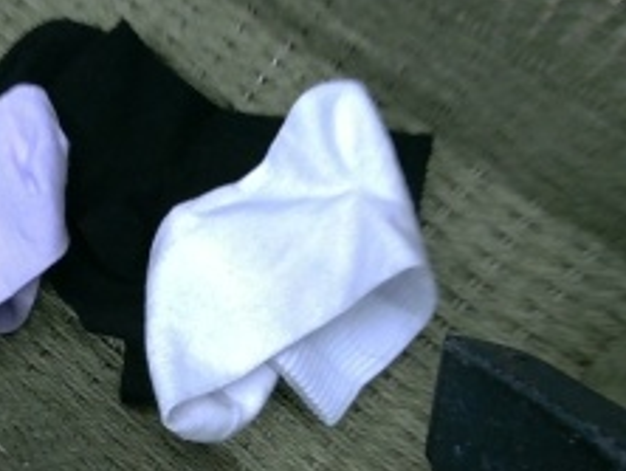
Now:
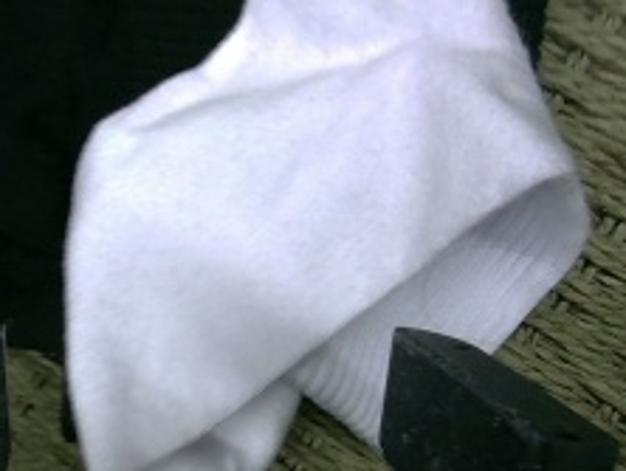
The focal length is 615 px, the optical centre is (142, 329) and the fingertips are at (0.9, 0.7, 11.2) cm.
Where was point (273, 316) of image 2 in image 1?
[269, 325]
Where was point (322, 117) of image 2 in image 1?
[305, 222]
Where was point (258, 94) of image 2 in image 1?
[270, 204]
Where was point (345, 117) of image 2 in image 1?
[317, 223]
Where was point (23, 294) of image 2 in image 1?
[111, 303]
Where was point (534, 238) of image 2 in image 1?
[409, 301]
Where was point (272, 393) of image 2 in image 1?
[262, 371]
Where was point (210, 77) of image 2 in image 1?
[242, 190]
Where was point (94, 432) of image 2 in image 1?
[162, 379]
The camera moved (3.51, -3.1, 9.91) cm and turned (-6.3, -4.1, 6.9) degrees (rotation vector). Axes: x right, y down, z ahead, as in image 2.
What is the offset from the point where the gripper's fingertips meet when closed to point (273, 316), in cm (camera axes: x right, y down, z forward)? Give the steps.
Match in image 1: (269, 325)
Lens distortion: small
With the camera's turn undone = (269, 325) rotated by (6.3, 4.1, -6.9) degrees = (311, 238)
Parallax in y = 238 - 316 = -78 px
Pixels from centre = 238 - 329 = -91 px
Depth = (focal length × move down - pixels from centre × move ahead) / parallax = (615 × (-3.1) - (-91) × 9.91) / (-78) = (-1906.5 - (-901.81)) / (-78) = -1004.69 / (-78) = 12.9 cm
Right of the camera = (x - centre x) × depth / focal length = (273 - 142) × 12.9 / 615 = 2.7 cm
Down from the camera = (y - centre y) × depth / focal length = (316 - 329) × 12.9 / 615 = -0.3 cm
Offset = (right, down, depth) - fingertips = (2.7, -0.3, 12.9) - (0.9, 0.7, 11.2) = (1.8, -1.0, 1.7) cm
Is that point where the fingertips would close? no
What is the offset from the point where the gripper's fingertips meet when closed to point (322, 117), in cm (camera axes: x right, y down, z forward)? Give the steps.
Match in image 1: (305, 222)
Lens distortion: small
With the camera's turn undone = (305, 222) rotated by (6.3, 4.1, -6.9) degrees = (339, 125)
Parallax in x = 339 - 322 = 17 px
Pixels from centre = 339 - 142 = 197 px
Depth = (focal length × move right - pixels from centre × move ahead) / parallax = (615 × 3.51 - 197 × 9.91) / 17 = (2158.65 - 1952.27) / 17 = 206.38 / 17 = 12.1 cm
Right of the camera = (x - centre x) × depth / focal length = (322 - 142) × 12.1 / 615 = 3.5 cm
Down from the camera = (y - centre y) × depth / focal length = (117 - 329) × 12.1 / 615 = -4.2 cm
Offset = (right, down, depth) - fingertips = (3.5, -4.2, 12.1) - (0.9, 0.7, 11.2) = (2.6, -4.9, 0.9) cm
Is that point where the fingertips would close? no
